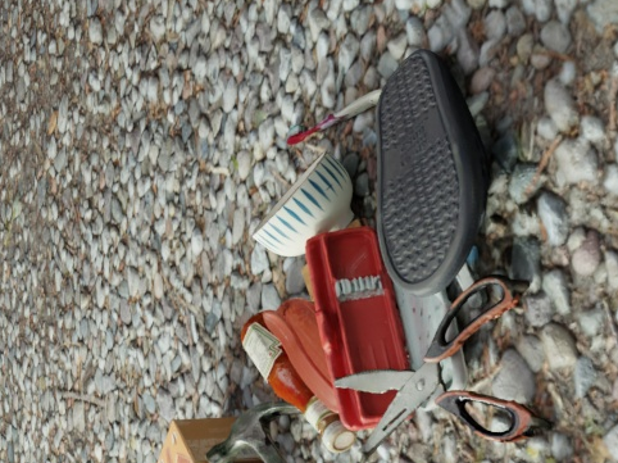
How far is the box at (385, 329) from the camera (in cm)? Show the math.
Edges: (365, 225), (365, 431)
True span parallel to the image plane ≈ 19.5 cm
Apparent span = 431 − 225 = 206 px
Focal length ≈ 1180 px
Distance from the camera = focal length × true span ÷ apparent span = 1180 × 19.5 ÷ 206 = 111.7 cm
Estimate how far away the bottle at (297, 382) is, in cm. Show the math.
Edges: (252, 317), (347, 450)
True span parallel to the image plane ≈ 17.4 cm
Apparent span = √((347 − 252)² + (450 − 317)²) = 163 px
Distance from the camera = focal length × true span ÷ apparent span = 1180 × 17.4 ÷ 163 = 126.0 cm
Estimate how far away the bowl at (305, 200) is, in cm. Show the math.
Edges: (345, 167), (268, 251)
True span parallel to the image plane ≈ 11.5 cm
Apparent span = √((345 − 268)² + (251 − 167)²) = 114 px
Distance from the camera = focal length × true span ÷ apparent span = 1180 × 11.5 ÷ 114 = 119.0 cm
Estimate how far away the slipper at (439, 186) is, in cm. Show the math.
Edges: (432, 51), (432, 292)
True span parallel to the image plane ≈ 21.2 cm
Apparent span = 292 − 51 = 241 px
Distance from the camera = focal length × true span ÷ apparent span = 1180 × 21.2 ÷ 241 = 103.8 cm
